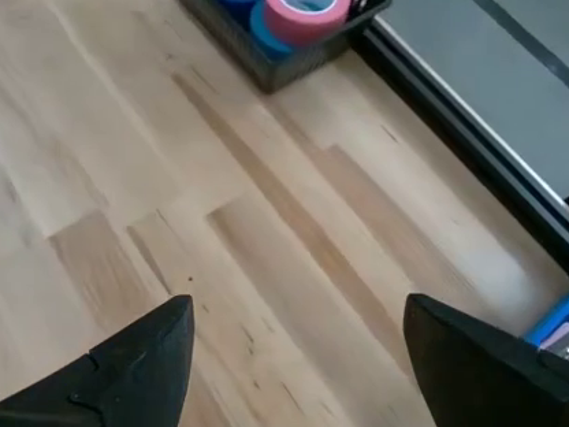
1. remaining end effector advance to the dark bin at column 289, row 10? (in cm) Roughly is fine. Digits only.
24
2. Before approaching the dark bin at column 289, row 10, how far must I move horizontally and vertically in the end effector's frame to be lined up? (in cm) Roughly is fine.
1 right, then 9 up
